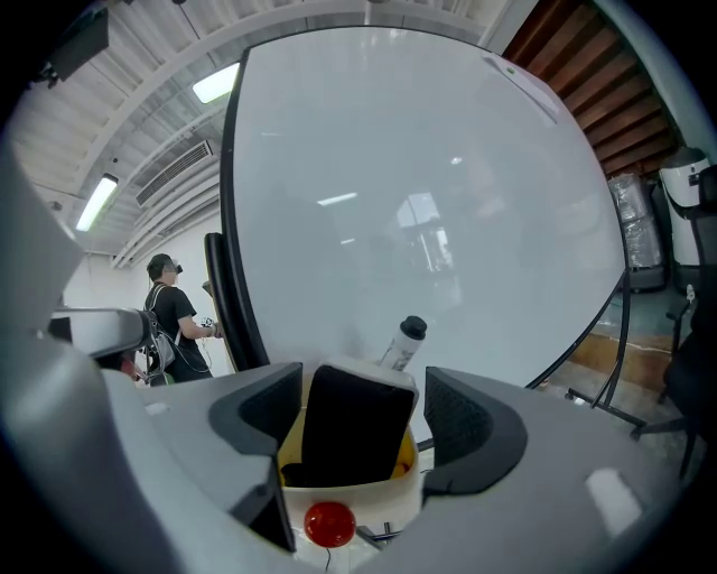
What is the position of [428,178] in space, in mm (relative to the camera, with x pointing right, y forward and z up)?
(76, 166, 119)

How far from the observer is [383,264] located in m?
0.165

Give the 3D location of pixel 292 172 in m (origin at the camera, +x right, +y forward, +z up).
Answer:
(-0.074, 0.156, 0.121)

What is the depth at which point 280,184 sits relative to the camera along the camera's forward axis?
15.5 centimetres

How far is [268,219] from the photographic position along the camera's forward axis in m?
0.155

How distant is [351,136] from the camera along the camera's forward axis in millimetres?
160

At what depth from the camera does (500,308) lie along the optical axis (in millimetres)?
178

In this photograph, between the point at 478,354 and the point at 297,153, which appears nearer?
the point at 297,153

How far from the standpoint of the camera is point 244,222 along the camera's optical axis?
0.153 meters

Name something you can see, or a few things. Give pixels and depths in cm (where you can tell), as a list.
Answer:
- black cap (415, 326)
- whiteboard (427, 203): 16.6 cm
- black eraser (353, 433)
- person (174, 318)

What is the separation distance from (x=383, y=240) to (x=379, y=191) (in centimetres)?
5.3

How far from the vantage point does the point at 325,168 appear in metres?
0.159

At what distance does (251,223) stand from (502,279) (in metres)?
0.299

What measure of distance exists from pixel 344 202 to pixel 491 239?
0.588 feet

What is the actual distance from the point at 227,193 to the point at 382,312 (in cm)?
21.9

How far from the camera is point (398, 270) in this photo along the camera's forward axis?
166 millimetres

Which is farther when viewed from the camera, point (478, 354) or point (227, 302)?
point (478, 354)
